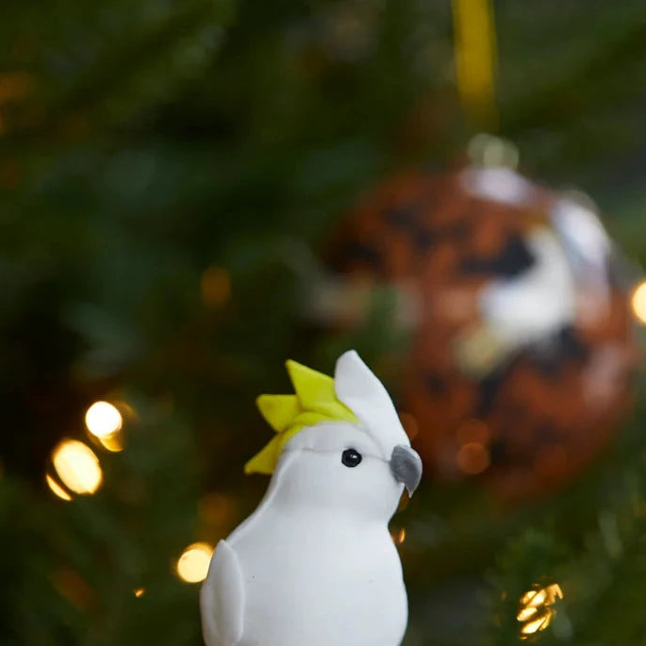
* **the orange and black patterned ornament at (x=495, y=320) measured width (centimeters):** 8.0
